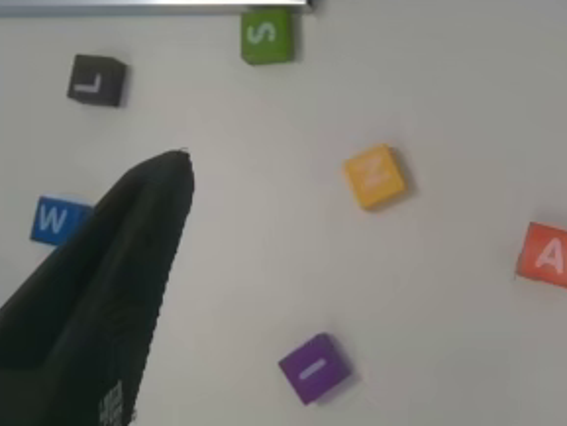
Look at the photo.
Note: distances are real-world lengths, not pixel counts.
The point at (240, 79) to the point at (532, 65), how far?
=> 183 mm.
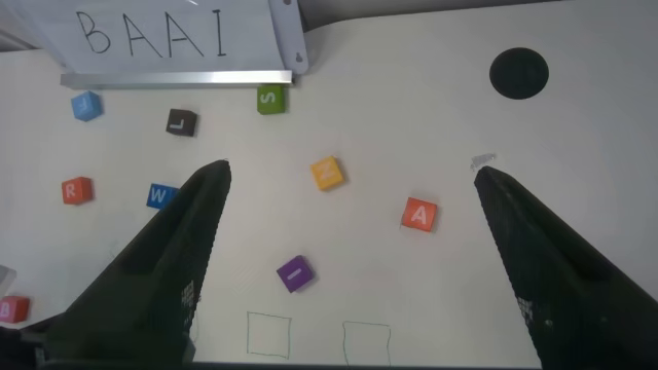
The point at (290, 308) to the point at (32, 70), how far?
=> 512 mm.
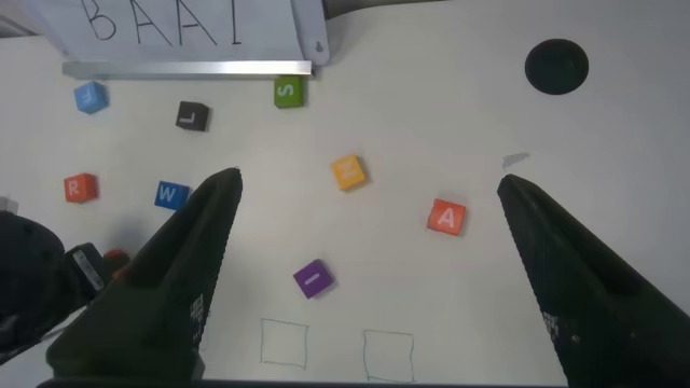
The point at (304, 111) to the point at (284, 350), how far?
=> 261 mm.
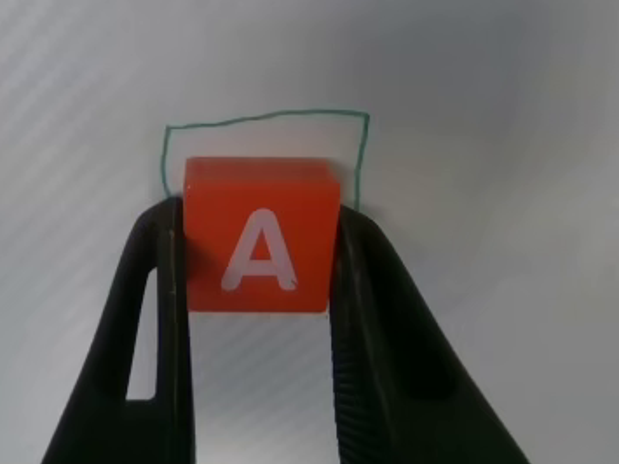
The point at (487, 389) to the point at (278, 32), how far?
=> 107 mm.
